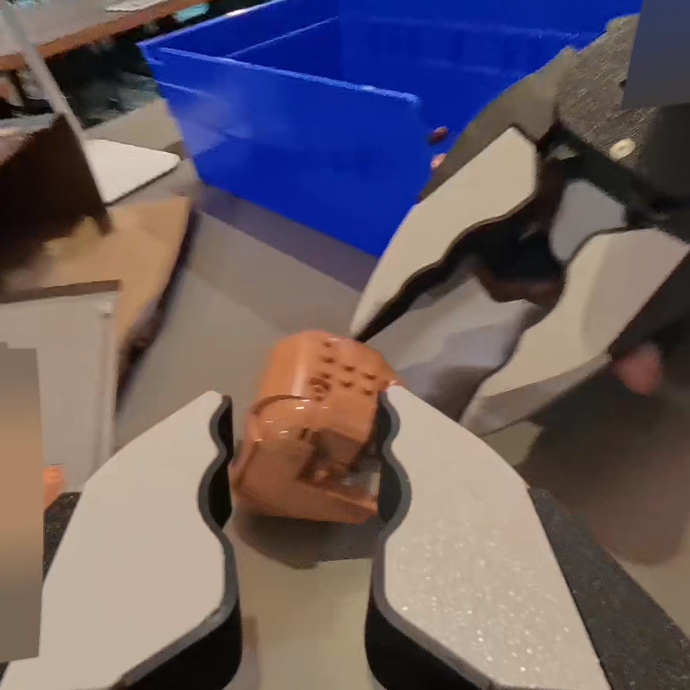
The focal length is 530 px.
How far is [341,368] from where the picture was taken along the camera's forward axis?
18.7cm

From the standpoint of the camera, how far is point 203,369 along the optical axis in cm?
28.8

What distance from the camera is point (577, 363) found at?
176 mm

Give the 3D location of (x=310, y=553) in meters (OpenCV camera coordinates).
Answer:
(-0.014, 0.084, 0.195)

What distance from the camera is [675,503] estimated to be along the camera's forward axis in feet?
0.664

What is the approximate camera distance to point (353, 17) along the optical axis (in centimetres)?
53.7

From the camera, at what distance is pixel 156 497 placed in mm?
86

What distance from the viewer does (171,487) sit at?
8.8cm

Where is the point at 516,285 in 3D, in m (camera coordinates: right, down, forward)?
(0.073, -0.022, 0.242)

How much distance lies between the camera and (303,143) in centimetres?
35.2

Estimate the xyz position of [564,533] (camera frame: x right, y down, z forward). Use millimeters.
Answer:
(35, 31, 82)

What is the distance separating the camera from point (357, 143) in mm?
316
